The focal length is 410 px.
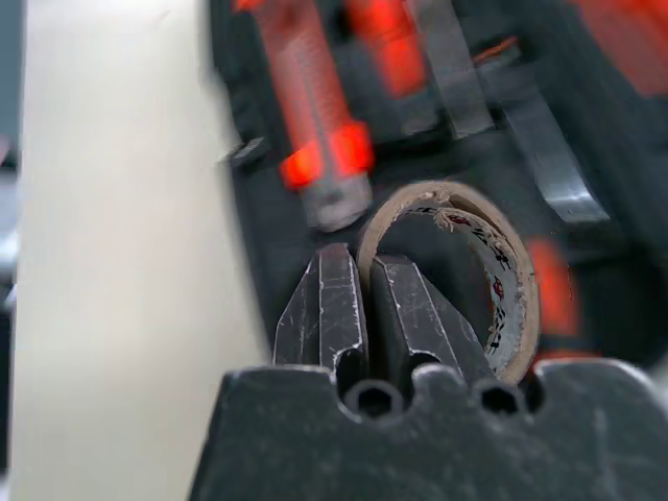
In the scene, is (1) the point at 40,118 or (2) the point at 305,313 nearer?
(2) the point at 305,313

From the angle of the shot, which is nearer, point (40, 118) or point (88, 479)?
point (88, 479)

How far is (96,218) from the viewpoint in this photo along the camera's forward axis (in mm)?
169

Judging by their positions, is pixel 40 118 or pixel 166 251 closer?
pixel 166 251

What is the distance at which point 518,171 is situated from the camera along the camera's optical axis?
14.9 cm

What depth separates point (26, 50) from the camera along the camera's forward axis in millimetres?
200

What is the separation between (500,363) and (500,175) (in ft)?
0.23

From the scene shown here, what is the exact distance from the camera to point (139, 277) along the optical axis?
0.16 m

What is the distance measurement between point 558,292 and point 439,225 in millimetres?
49

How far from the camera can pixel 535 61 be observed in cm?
16.6

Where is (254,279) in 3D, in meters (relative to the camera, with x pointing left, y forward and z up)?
(0.025, 0.135, -0.009)

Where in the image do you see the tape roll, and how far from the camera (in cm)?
(459,271), 11.7 cm

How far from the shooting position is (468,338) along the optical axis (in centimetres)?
6.6

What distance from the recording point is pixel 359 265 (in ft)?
0.31

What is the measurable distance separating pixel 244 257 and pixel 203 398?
0.174ft

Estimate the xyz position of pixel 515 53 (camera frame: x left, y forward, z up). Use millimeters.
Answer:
(-74, 168, 80)

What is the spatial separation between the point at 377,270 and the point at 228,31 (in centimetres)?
13.5

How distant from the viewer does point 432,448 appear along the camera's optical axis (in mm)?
45
